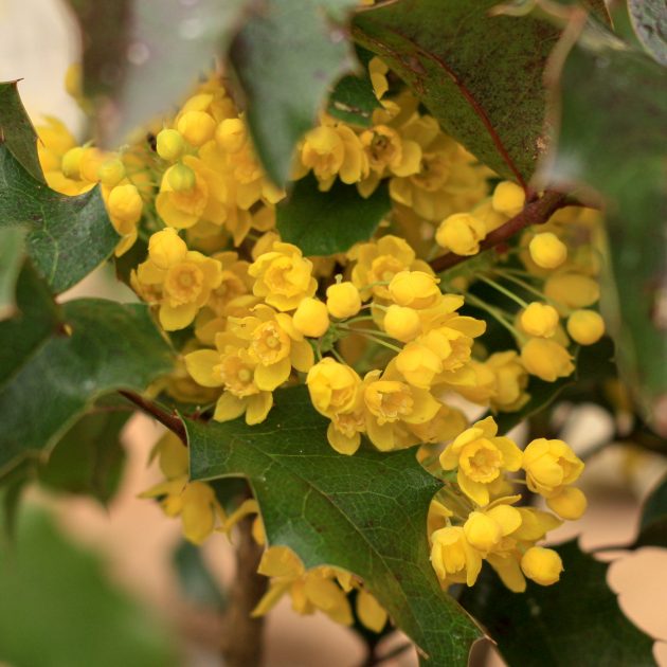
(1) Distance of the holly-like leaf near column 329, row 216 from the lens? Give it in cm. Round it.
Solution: 20 cm
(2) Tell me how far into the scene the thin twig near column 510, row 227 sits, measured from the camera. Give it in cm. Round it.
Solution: 20 cm
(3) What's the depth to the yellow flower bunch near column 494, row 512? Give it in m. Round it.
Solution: 0.19 m
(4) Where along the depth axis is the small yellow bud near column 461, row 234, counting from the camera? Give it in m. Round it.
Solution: 0.19 m
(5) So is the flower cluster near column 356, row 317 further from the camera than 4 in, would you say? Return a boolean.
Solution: true
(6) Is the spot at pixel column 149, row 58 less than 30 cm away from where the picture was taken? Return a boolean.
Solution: true
